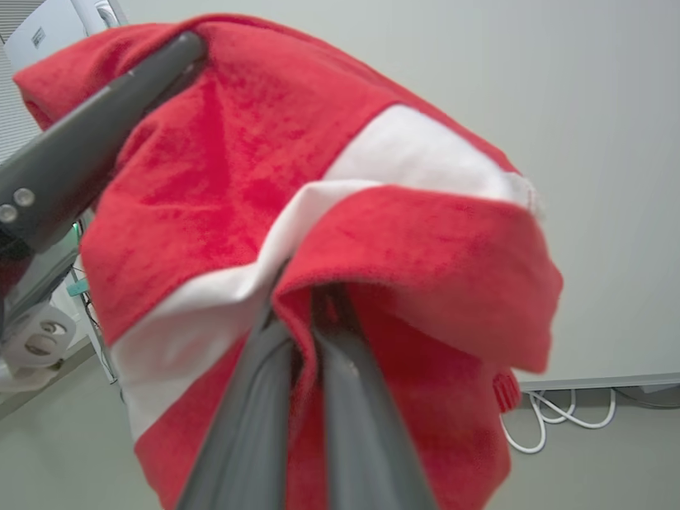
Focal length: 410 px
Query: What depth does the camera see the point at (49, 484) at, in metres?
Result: The point at (49, 484) sits about 1.260 metres away.
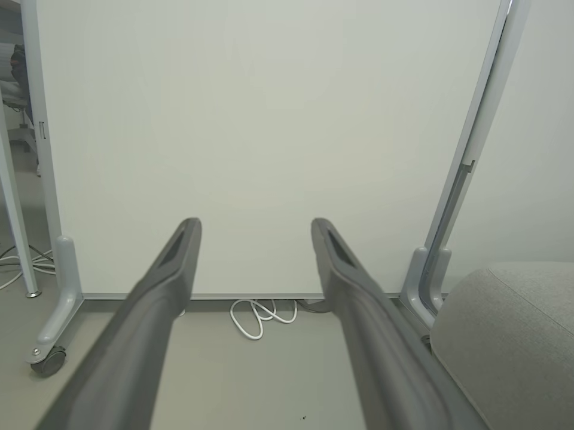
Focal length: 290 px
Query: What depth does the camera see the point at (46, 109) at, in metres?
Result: The point at (46, 109) sits about 0.556 metres away.
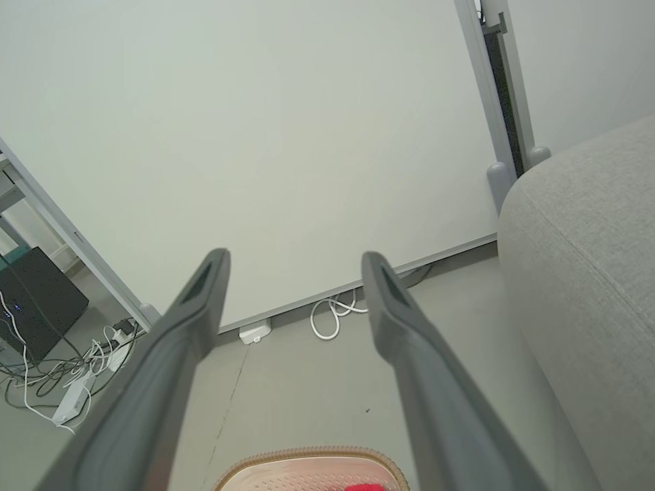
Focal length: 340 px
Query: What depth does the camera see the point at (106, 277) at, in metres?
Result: The point at (106, 277) sits about 0.887 metres away.
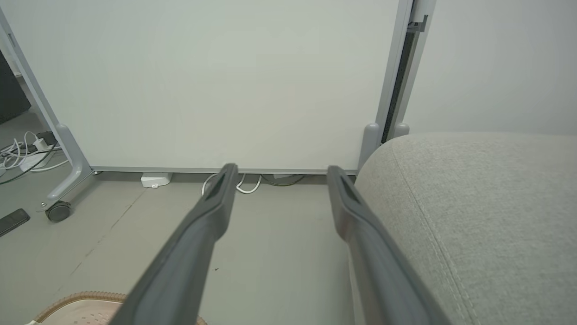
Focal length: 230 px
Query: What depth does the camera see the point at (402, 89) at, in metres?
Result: The point at (402, 89) sits about 0.585 metres away.
